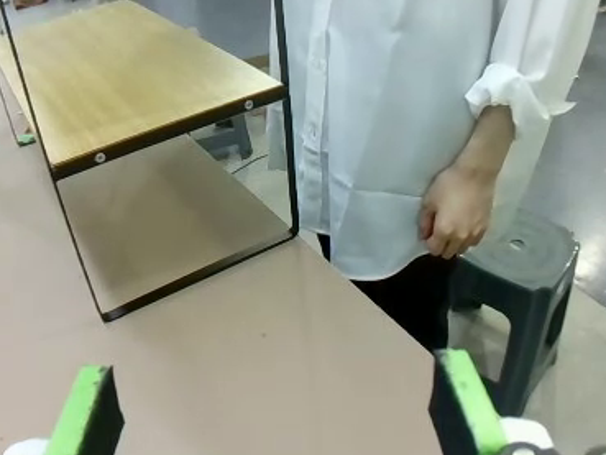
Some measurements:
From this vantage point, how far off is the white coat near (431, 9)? ~54.5 centimetres.
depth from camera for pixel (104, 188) ~66.4 centimetres.
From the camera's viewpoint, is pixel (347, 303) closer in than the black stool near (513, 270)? Yep.
